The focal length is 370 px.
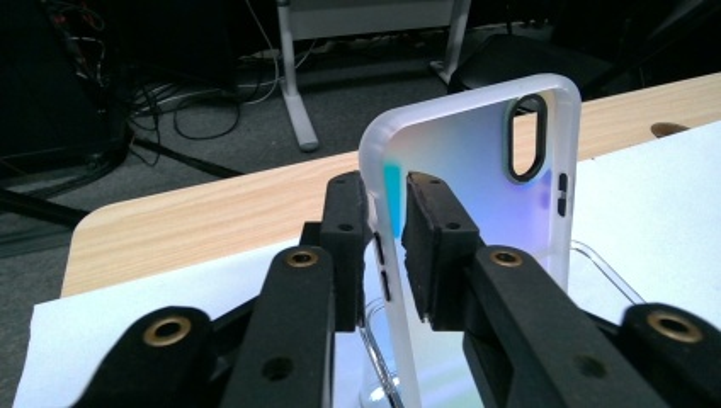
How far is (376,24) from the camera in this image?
1.498 metres

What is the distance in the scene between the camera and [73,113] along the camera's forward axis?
111.8 cm

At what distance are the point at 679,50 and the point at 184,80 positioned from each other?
1.832 metres

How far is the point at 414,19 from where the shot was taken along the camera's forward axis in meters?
1.534

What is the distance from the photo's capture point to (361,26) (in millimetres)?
1486

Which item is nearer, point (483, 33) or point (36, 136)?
point (36, 136)

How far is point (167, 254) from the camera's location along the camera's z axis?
0.254 m

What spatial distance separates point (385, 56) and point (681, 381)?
79.95 inches

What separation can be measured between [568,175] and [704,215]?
0.201 metres

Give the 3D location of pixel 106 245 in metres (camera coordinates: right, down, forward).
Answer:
(-0.179, 0.029, 0.258)

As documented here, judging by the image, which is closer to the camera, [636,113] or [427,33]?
[636,113]

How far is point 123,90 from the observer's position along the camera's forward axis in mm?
1463

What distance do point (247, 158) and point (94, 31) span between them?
72.9 centimetres

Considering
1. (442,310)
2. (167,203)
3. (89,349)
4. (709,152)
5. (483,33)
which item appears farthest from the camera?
(483,33)

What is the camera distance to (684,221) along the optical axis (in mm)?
263

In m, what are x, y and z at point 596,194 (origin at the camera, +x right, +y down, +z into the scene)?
(0.181, -0.007, 0.280)

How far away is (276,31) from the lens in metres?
1.696

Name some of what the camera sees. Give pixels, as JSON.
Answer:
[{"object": "translucent white phone case", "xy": [476, 162]}]
